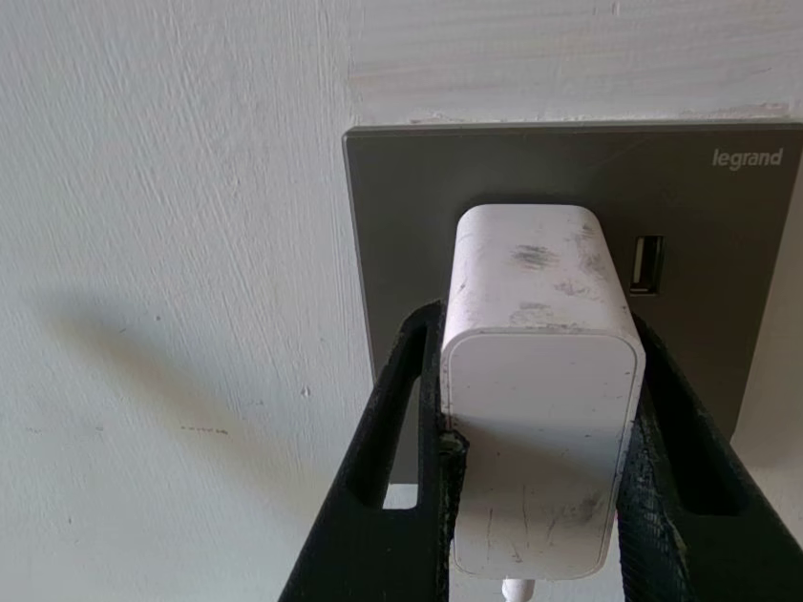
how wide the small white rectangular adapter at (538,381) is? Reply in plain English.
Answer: That'd be about 2.7 centimetres.
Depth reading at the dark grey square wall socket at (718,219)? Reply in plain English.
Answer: Roughly 11.2 centimetres from the viewpoint.
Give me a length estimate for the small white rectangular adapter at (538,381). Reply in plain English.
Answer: I make the small white rectangular adapter at (538,381) about 6.5 centimetres.
